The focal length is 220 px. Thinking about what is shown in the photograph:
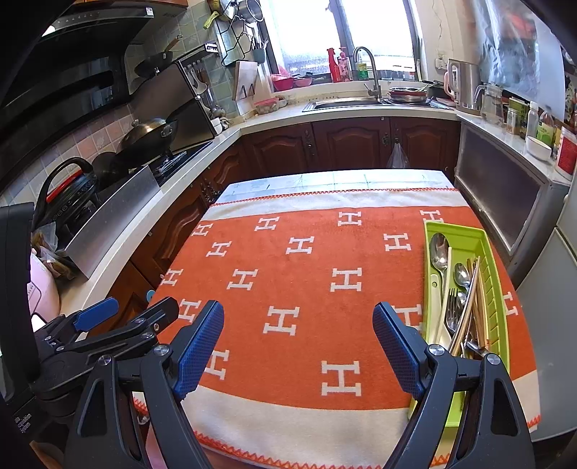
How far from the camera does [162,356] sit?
6.9 cm

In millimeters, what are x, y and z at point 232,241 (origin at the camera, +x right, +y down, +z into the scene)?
(-138, -11, 453)

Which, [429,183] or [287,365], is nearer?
[287,365]

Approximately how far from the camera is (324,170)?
1063 millimetres

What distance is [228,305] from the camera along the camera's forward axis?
335 millimetres

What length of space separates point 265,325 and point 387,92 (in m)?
1.53

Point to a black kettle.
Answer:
(66, 188)

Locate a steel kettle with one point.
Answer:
[465, 86]

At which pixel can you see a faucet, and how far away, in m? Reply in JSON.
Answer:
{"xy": [375, 77], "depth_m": 1.008}

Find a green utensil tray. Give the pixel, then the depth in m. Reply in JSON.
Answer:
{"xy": [484, 252], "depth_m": 0.261}

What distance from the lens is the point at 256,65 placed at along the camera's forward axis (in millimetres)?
1012

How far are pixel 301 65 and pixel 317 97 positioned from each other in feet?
1.04

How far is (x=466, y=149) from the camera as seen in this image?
2.421 ft

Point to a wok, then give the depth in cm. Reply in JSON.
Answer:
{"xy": [149, 131], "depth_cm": 58.6}

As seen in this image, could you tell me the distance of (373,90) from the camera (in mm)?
1060

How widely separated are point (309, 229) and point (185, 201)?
435 mm

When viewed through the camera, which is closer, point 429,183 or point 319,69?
point 429,183

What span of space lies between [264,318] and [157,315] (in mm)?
198

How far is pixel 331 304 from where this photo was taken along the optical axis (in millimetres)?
302

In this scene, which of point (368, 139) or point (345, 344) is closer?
point (345, 344)

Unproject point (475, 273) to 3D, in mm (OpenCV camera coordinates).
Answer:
(264, 40, 249)

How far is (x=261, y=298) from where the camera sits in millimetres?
333
